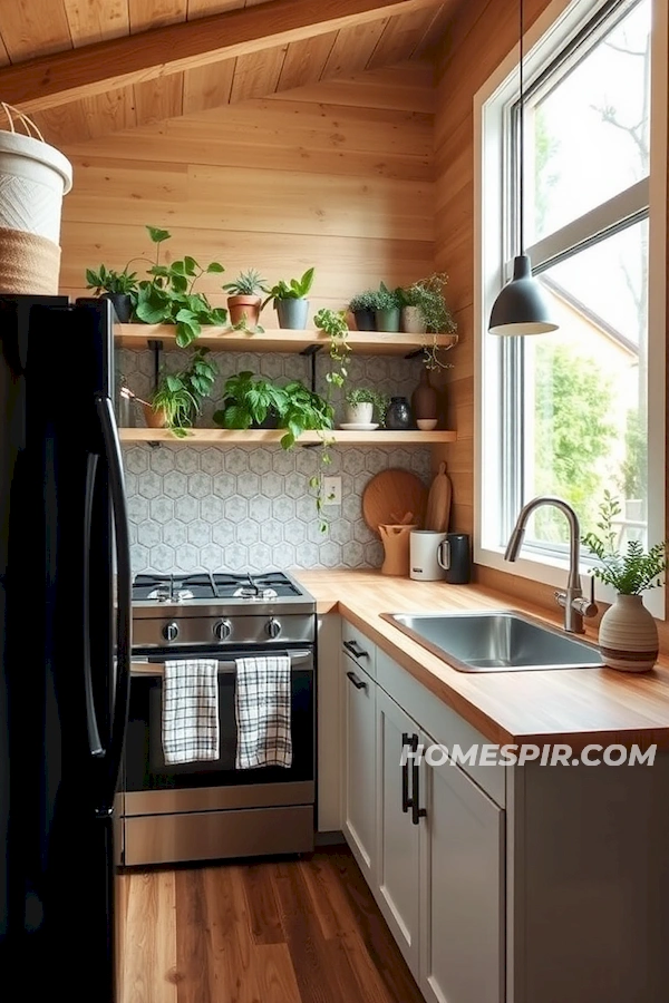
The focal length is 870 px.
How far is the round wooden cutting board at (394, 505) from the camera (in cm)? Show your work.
Endpoints: (361, 500), (427, 500)
Actual size ~ 27.0 cm
Apparent size = 427 - 361 = 66 px
Depth = focal length * actual size / apparent size = 870 * 27.0 / 66 = 355.9 cm
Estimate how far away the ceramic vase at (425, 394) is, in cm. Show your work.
Endpoints: (424, 368), (424, 419)
Actual size ~ 19.9 cm
Apparent size = 419 - 368 = 51 px
Depth = focal length * actual size / apparent size = 870 * 19.9 / 51 = 339.5 cm
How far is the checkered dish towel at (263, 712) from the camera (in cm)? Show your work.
Endpoints: (263, 656), (264, 767)
Actual size ~ 34.8 cm
Apparent size = sqrt((264 - 263)**2 + (767 - 656)**2) = 111 px
Depth = focal length * actual size / apparent size = 870 * 34.8 / 111 = 272.8 cm
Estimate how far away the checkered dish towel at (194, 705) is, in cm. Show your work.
Endpoints: (190, 659), (190, 763)
Actual size ~ 31.8 cm
Apparent size = 763 - 659 = 104 px
Depth = focal length * actual size / apparent size = 870 * 31.8 / 104 = 266.0 cm
